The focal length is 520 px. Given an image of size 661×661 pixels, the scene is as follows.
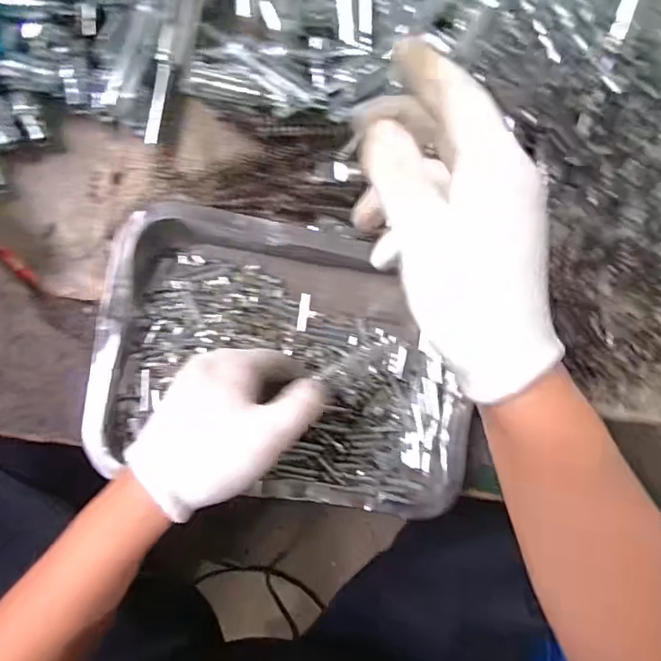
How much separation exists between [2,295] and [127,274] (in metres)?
0.090

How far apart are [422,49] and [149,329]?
228 mm

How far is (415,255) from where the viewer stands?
0.235m

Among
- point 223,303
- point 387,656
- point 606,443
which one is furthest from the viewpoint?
point 387,656

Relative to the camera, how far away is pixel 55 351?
1.103 ft

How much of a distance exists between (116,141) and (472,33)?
0.290 metres

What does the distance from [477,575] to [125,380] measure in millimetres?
393

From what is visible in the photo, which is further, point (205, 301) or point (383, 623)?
point (383, 623)

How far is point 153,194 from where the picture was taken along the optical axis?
37.7 centimetres

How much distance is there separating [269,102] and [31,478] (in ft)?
1.188

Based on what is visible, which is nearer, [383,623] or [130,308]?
[130,308]

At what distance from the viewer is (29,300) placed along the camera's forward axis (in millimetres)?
333

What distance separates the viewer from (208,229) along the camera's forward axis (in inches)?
13.88

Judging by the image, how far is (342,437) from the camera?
0.370 meters

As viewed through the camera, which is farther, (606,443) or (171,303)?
(171,303)

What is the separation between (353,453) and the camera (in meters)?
0.368

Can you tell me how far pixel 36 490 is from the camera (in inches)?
16.36

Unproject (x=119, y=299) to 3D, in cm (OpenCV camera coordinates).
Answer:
(-13.9, -1.9, 32.3)

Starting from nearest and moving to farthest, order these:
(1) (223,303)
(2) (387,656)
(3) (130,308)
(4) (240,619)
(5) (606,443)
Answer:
(5) (606,443) → (3) (130,308) → (1) (223,303) → (2) (387,656) → (4) (240,619)

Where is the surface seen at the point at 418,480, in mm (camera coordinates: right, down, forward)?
(60, 110, 378)

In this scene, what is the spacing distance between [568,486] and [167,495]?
0.674 ft

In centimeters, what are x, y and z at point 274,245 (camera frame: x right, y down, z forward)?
(-4.2, -5.7, 35.8)

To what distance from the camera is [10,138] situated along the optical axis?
1.146 ft
